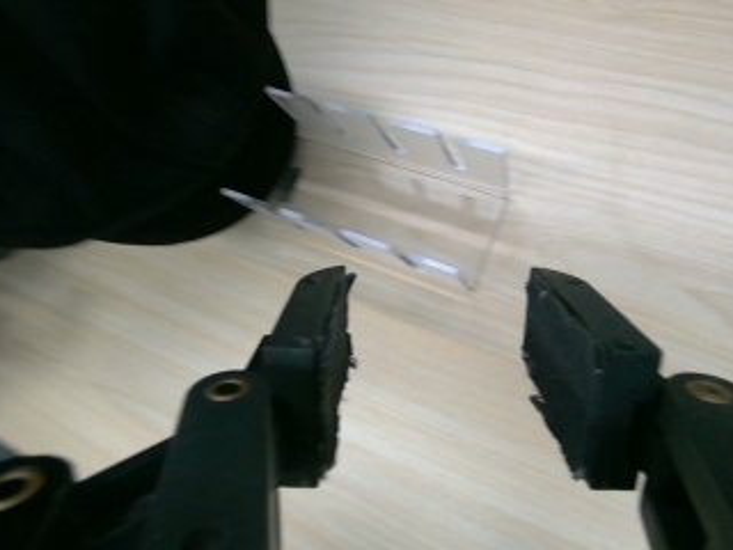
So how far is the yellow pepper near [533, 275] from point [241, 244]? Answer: I can't find the yellow pepper in this picture.
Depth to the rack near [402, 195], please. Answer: 32.5 cm
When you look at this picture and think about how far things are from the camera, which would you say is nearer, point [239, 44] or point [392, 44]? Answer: point [239, 44]
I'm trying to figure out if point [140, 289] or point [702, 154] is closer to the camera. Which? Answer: point [702, 154]
